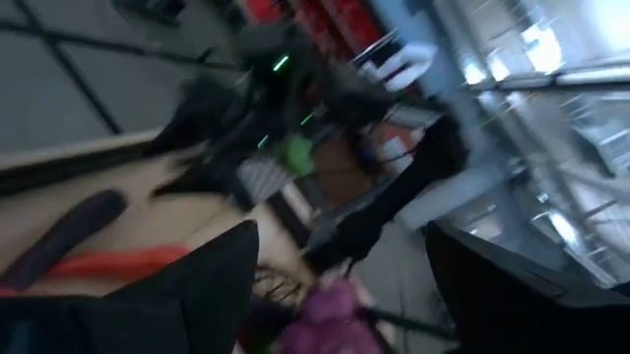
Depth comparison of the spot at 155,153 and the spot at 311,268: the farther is the spot at 311,268.
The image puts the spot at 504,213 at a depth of 496 cm.
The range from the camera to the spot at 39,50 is 148 cm.
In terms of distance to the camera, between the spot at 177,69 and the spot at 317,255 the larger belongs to the spot at 177,69.
